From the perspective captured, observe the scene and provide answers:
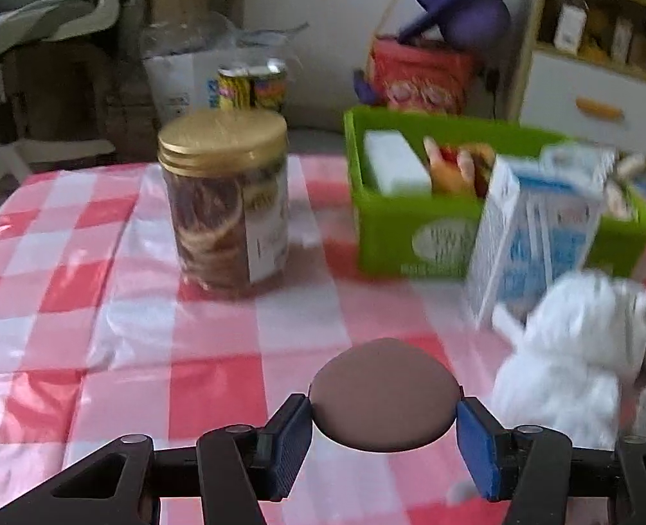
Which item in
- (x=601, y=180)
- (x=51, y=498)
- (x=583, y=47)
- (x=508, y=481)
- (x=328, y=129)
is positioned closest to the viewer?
(x=51, y=498)

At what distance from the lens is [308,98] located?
1393 millimetres

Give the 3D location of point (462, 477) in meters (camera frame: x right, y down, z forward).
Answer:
(0.066, 0.104, 0.209)

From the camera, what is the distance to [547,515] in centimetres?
6.1

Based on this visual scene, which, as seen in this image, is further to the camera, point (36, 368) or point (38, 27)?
point (38, 27)

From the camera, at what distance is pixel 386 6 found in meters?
1.188

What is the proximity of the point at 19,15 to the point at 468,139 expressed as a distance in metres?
0.892

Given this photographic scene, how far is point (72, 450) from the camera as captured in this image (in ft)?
0.708

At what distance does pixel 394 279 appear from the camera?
1.114ft

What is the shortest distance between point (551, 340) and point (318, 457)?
135mm

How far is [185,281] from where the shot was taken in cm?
33.3

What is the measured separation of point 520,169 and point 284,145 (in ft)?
0.470

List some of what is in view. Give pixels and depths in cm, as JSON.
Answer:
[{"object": "glossy checked tablecloth", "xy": [67, 327], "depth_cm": 29.2}]

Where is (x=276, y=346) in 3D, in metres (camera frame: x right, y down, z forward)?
(-0.028, 0.050, 0.285)

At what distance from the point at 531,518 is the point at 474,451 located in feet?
0.178

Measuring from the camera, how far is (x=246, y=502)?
73 mm

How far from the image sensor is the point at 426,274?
33.9 cm

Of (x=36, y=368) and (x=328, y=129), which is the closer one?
(x=36, y=368)
